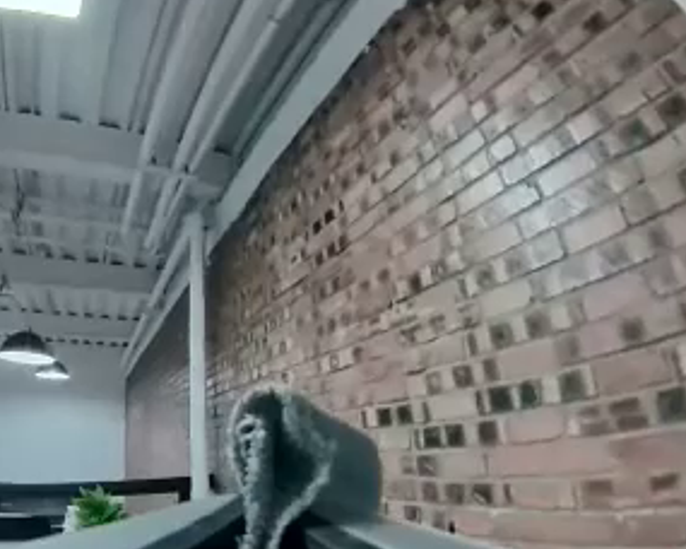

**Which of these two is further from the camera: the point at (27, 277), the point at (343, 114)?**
Ranking the point at (27, 277) and the point at (343, 114) by depth, the farther comes out as the point at (27, 277).

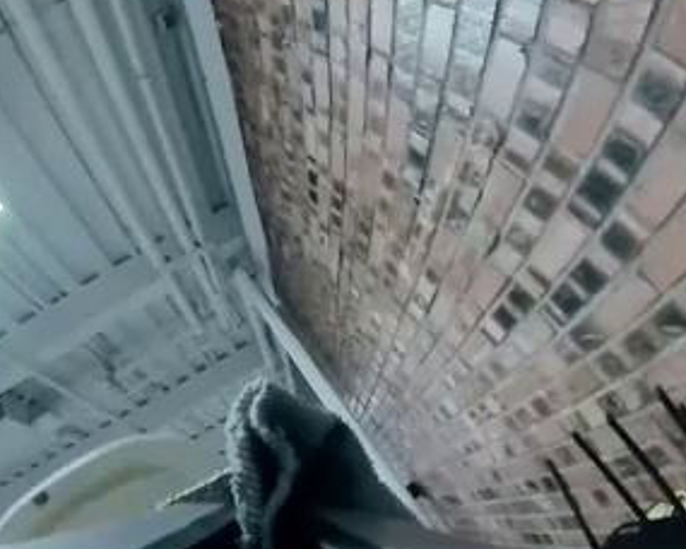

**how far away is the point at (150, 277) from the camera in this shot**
The point at (150, 277) lies at roughly 1.96m from the camera.

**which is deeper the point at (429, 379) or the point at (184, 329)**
Depth comparison of the point at (429, 379) and the point at (184, 329): the farther is the point at (184, 329).

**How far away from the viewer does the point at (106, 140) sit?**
The distance from the camera to the point at (106, 140) is 1.54m.

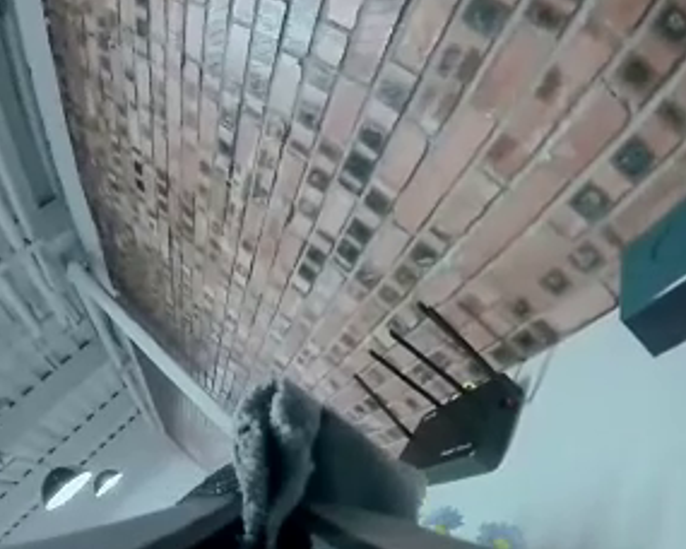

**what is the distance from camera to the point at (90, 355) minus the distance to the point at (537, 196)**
Along the depth axis, the point at (90, 355) lies beyond the point at (537, 196) by 2.46m.

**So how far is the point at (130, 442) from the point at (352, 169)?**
The direct distance between the point at (130, 442) and the point at (352, 169) works out to 4.71m.

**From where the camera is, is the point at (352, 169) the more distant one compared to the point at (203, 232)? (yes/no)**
no

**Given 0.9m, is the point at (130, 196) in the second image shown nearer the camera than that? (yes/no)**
no

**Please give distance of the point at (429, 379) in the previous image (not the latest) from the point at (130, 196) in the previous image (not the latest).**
The actual distance between the point at (429, 379) in the previous image (not the latest) and the point at (130, 196) in the previous image (not the latest) is close to 1.80m.

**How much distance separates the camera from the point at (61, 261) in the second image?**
The point at (61, 261) in the second image sits 1.74m from the camera.

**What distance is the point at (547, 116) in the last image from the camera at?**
The point at (547, 116) in the last image lies at roughly 0.44m from the camera.

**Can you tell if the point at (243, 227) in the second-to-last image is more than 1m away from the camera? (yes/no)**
yes

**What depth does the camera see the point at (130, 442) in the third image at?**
The range from the camera to the point at (130, 442) in the third image is 3.79m.

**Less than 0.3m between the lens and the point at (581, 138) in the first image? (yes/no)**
no

